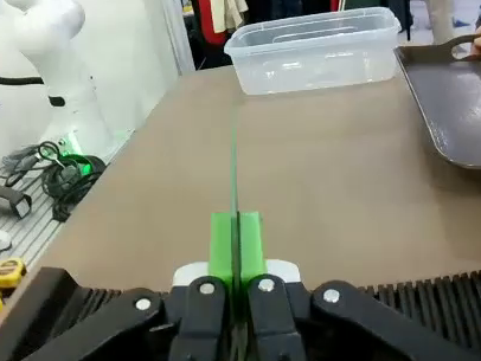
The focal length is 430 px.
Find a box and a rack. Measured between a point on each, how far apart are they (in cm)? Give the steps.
Box: pixel (319, 51), depth ≈ 73.5 cm
Rack: pixel (467, 323), depth ≈ 25.4 cm
Offset in the image plane ≈ 26.9 cm
Depth offset = 73.5 − 25.4 = 48.1 cm
Distance = √(offset in the image plane² + depth offset²) = √(26.9² + 48.1²) = 55.1 cm
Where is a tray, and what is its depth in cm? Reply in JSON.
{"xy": [479, 103], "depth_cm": 47.3}
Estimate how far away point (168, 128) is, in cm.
75.7
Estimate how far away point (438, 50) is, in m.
0.63
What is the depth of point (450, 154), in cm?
39.4
